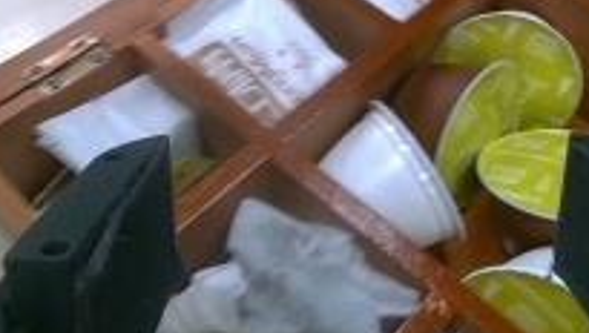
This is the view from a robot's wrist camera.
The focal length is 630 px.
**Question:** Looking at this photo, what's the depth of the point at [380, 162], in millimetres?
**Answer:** about 182 mm

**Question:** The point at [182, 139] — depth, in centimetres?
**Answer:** about 19.3 cm

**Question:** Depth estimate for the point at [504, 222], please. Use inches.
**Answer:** about 8.0 in

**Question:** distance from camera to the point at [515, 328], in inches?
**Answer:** about 6.0 in

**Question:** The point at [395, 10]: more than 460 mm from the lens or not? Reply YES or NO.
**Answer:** NO

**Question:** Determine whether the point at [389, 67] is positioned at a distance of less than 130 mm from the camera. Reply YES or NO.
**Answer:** NO

